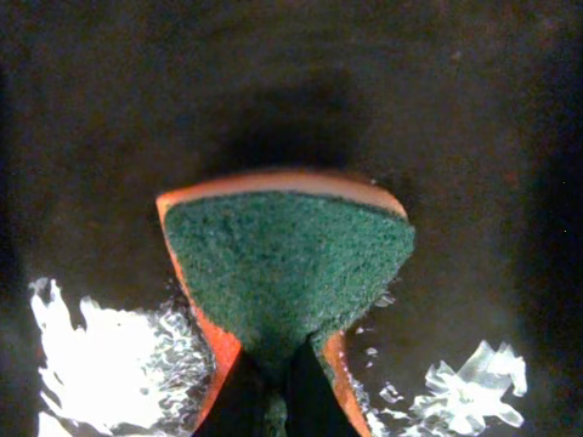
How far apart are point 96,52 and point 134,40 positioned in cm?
1.0

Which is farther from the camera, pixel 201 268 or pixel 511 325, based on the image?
pixel 511 325

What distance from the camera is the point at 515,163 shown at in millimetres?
103

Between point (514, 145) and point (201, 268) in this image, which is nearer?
point (201, 268)

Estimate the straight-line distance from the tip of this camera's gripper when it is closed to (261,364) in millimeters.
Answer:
18

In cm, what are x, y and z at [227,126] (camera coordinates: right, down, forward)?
(-1.6, -2.3, 10.0)

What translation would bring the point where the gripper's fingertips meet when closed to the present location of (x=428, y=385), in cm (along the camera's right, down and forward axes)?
(4.2, 1.3, 1.7)

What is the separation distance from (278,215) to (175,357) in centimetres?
5.6

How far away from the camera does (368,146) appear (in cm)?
10.2

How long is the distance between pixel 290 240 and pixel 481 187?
5.8 centimetres

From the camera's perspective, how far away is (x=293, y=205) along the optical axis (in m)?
0.076

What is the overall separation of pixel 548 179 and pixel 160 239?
0.332 feet

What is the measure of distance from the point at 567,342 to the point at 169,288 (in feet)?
0.367

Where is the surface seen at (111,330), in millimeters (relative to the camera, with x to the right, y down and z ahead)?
(-49, 30, 105)

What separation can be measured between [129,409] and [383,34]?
0.122 m

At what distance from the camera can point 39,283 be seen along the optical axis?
4.11 inches

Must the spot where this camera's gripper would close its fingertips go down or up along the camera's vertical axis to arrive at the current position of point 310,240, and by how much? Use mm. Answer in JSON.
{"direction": "up", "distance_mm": 29}

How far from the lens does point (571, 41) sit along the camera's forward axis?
97mm

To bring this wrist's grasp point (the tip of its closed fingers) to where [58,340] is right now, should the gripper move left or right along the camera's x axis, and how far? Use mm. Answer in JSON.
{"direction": "left", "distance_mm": 61}

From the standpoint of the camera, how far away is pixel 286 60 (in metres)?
0.098

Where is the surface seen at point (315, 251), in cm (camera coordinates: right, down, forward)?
(0.5, 0.7, 7.8)

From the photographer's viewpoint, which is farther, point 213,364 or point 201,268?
point 213,364

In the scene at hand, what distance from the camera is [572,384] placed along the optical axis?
115 millimetres

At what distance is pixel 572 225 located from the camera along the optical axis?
0.106 meters

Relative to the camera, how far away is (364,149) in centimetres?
10.2
